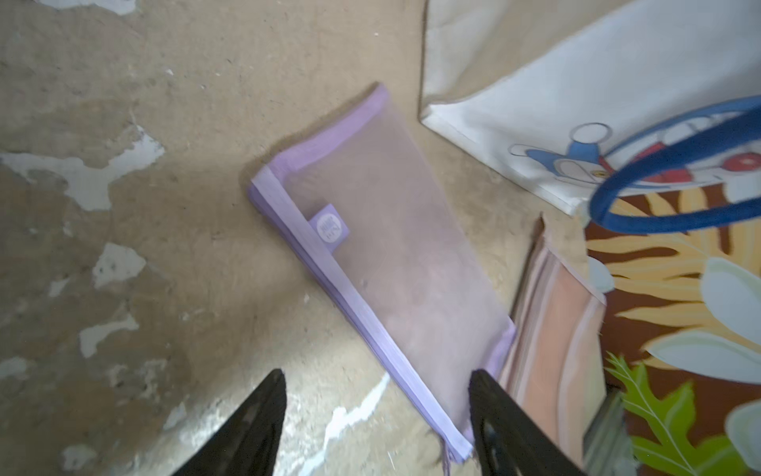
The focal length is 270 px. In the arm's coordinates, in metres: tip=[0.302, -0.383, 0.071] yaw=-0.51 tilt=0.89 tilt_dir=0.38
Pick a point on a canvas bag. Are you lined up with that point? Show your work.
Canvas bag: pixel (577, 82)
Going straight down, the gripper lands at: (312, 354)
Gap right in the picture ≈ 0.121 m
Gap up in the picture ≈ 0.147 m
Picture right, in the arm's axes = (cos(yaw), sin(yaw)) = (cos(-0.51), sin(-0.51)) = (0.873, -0.488)
Picture up, in the arm's axes = (-sin(yaw), cos(yaw)) = (0.488, 0.873)
Move = gap right · picture right + gap up · picture up = 0.121 · (0.873, -0.488) + 0.147 · (0.488, 0.873) = (0.177, 0.069) m
New position = tip + move = (0.302, -0.383) + (0.177, 0.069) = (0.479, -0.314) m
Distance to move = √(0.177² + 0.069²) = 0.190 m
Lined up (within 0.02 m)? 0.190 ≥ 0.02, so no
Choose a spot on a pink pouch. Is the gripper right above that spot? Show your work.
Pink pouch: pixel (552, 329)
Going straight down, the gripper lands at: (312, 354)
Gap right in the picture ≈ 0.256 m
Gap up in the picture ≈ -0.009 m, ignoring height (the point only appears above the landing spot because of the viewpoint)
Picture right, in the arm's axes = (cos(yaw), sin(yaw)) = (cos(-0.51), sin(-0.51)) = (0.873, -0.488)
Picture up, in the arm's axes = (-sin(yaw), cos(yaw)) = (0.488, 0.873)
Move = gap right · picture right + gap up · picture up = 0.256 · (0.873, -0.488) + (-0.009) · (0.488, 0.873) = (0.219, -0.133) m
New position = tip + move = (0.302, -0.383) + (0.219, -0.133) = (0.521, -0.516) m
Distance to move = √(0.219² + (-0.133)²) = 0.256 m
Lined up (within 0.02 m)? 0.256 ≥ 0.02, so no
